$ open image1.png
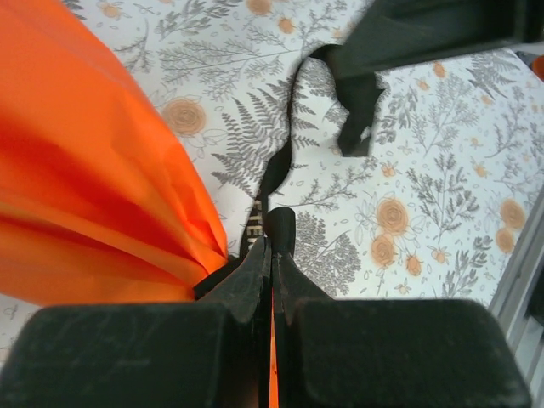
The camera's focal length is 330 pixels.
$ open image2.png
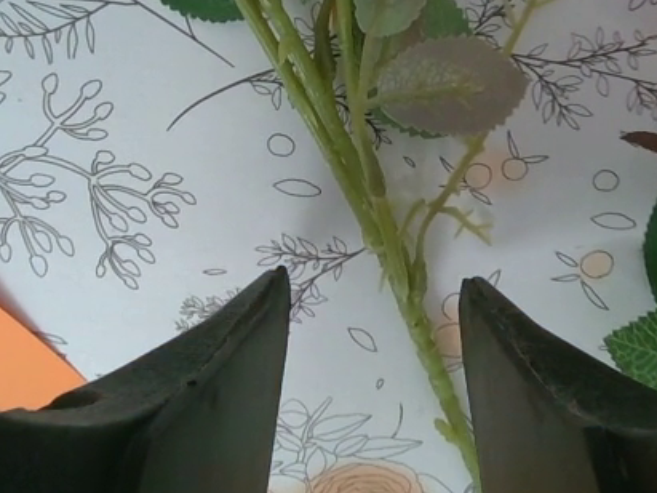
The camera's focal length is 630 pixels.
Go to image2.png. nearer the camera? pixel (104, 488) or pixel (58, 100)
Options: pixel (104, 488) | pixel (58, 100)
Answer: pixel (104, 488)
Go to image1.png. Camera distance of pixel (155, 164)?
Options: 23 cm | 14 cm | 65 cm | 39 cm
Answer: 23 cm
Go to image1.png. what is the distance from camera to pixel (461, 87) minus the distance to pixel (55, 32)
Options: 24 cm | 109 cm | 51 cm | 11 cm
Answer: 24 cm
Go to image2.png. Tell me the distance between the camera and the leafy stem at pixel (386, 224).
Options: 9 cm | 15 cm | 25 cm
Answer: 15 cm
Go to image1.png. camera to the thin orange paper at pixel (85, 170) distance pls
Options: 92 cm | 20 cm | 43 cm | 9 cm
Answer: 20 cm
